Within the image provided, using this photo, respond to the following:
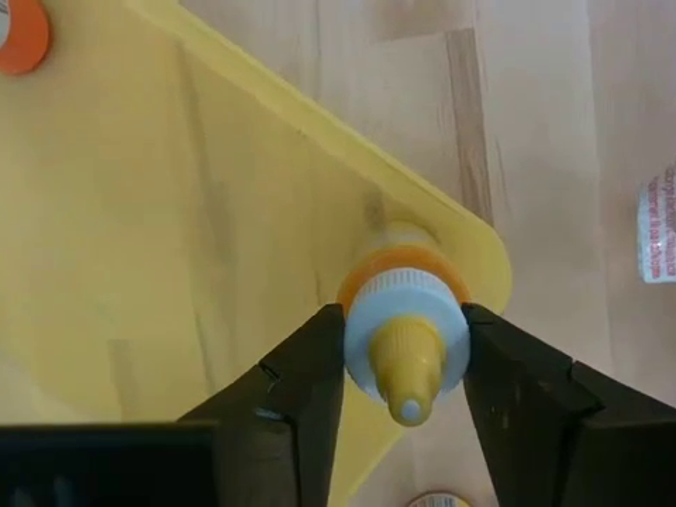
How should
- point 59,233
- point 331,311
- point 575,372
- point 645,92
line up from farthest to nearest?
point 59,233 → point 645,92 → point 331,311 → point 575,372

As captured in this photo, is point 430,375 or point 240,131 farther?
point 240,131

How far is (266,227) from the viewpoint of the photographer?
19.8cm

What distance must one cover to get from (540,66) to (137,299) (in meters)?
0.196

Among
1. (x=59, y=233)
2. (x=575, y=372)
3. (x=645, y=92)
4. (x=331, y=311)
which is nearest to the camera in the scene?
(x=575, y=372)

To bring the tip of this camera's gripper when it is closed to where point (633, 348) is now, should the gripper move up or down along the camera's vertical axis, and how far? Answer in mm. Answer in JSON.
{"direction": "down", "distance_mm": 22}

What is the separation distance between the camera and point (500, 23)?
176 mm

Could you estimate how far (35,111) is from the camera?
204mm

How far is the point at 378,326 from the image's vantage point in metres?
0.092

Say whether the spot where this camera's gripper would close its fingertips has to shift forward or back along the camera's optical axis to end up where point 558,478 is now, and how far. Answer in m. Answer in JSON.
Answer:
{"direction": "back", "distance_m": 0.043}

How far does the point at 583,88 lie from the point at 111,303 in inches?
8.66

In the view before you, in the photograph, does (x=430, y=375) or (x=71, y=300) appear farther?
(x=71, y=300)

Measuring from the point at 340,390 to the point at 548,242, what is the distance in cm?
12.9

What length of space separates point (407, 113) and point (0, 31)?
15.2cm

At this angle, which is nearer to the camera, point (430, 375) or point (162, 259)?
point (430, 375)

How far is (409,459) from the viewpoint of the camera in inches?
8.00

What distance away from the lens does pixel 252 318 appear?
0.204 metres

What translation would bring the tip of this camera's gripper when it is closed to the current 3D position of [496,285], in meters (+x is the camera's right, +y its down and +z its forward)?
(0.049, -0.005, 0.079)

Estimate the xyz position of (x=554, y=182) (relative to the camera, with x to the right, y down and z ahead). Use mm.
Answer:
(88, -29, 181)

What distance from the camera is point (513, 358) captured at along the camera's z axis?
0.078m

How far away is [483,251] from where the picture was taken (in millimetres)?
186

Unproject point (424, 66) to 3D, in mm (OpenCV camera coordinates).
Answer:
(35, -75, 181)

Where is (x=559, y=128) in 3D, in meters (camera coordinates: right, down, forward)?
(0.089, -0.050, 0.178)

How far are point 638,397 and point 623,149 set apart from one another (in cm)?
14.7

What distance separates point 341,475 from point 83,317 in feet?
0.448

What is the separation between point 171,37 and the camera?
19.3cm

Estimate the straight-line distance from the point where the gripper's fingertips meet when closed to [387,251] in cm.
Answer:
2.0
